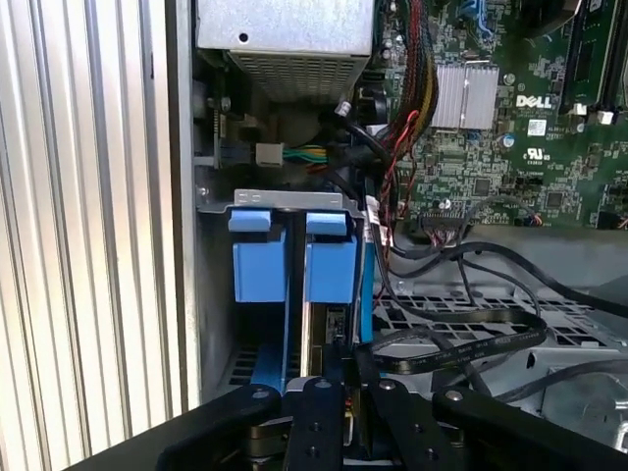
Which is the closer of the two, the spot at 142,235 or the spot at 418,59? Answer in a sentence.

The spot at 418,59 is nearer the lens.

Find how much deeper the spot at 586,94 is than the spot at 239,384 in this image. Answer in a sentence.

The spot at 586,94 is farther by 35 millimeters.

Please give distance of the spot at 70,159 from the spot at 238,340. Answer in a sentence.

I get 192 millimeters.

Quick one: depth of the spot at 238,340? Answer in a sentence.

I'd say 261 millimeters.

